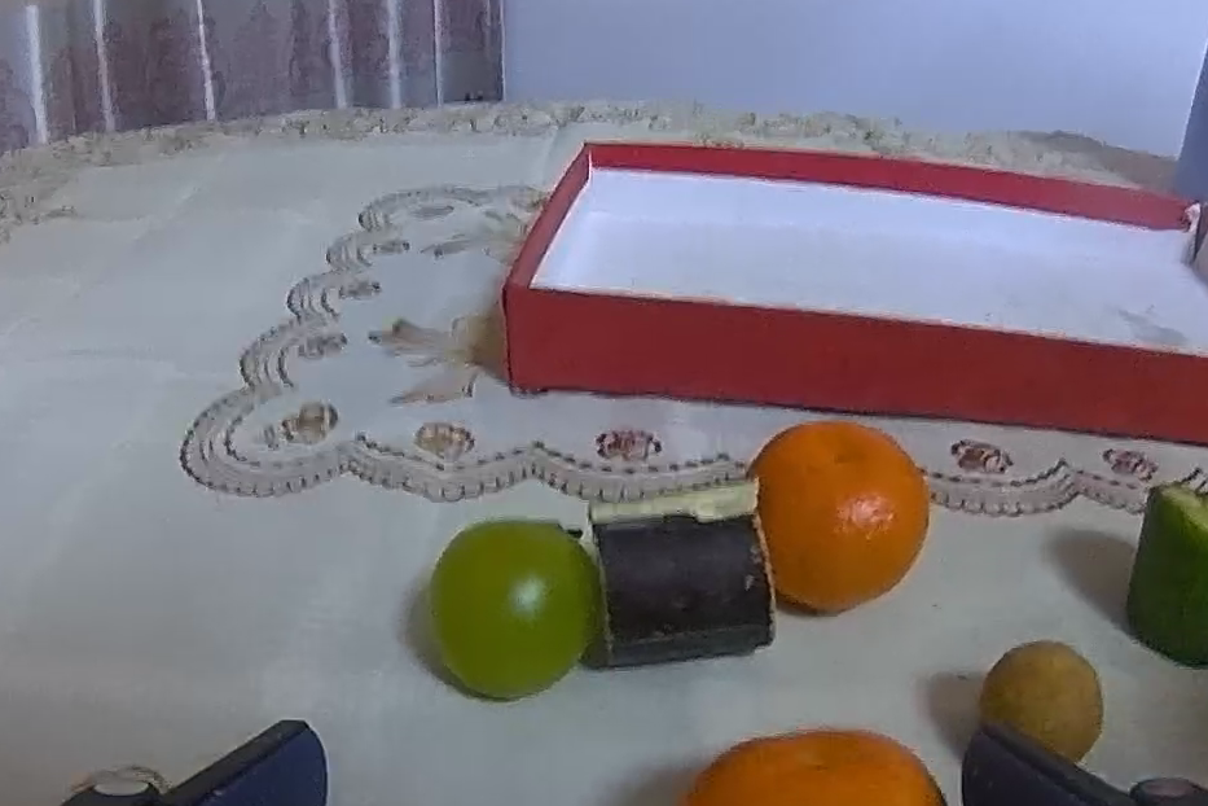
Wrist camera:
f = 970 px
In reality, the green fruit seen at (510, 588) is 32 millimeters wide.
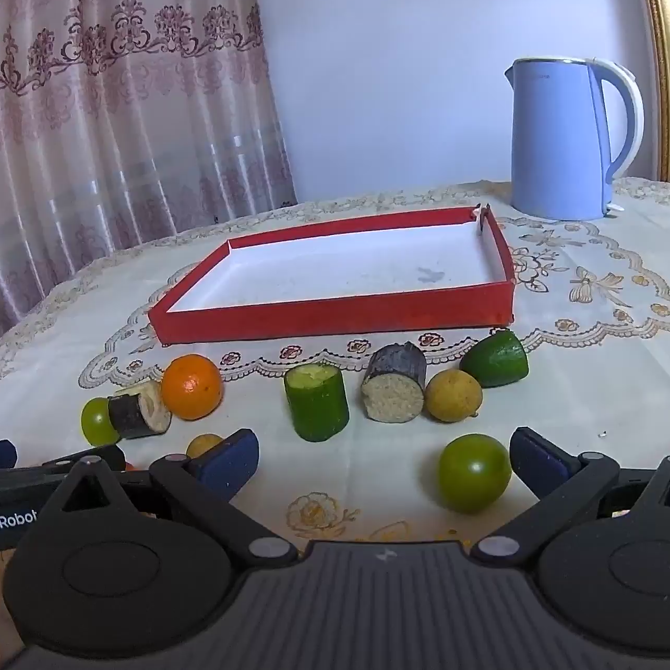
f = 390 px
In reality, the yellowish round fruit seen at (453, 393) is 30 millimeters wide.
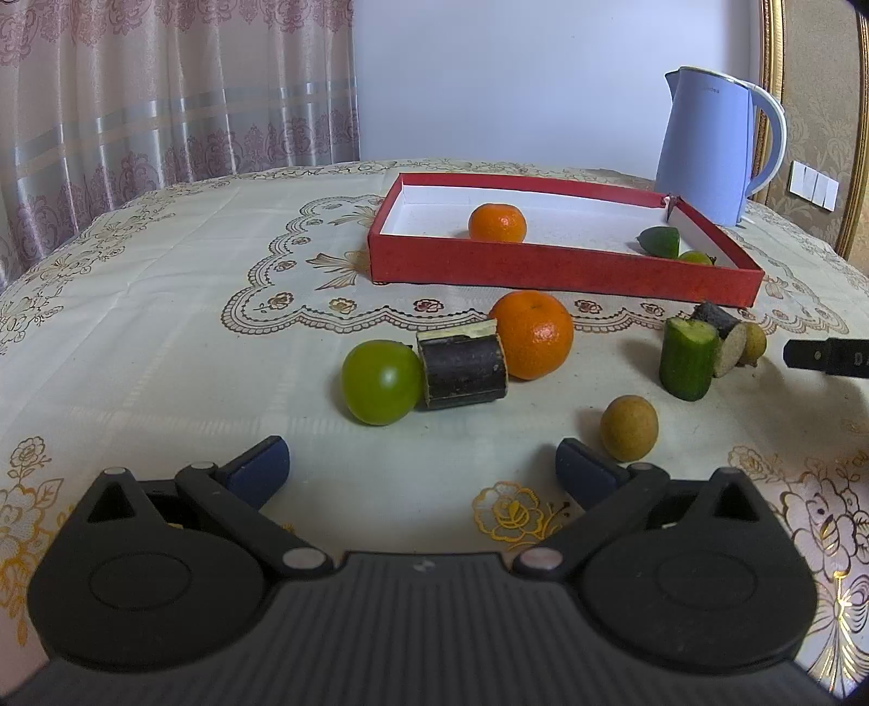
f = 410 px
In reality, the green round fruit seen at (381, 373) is 32 millimeters wide.
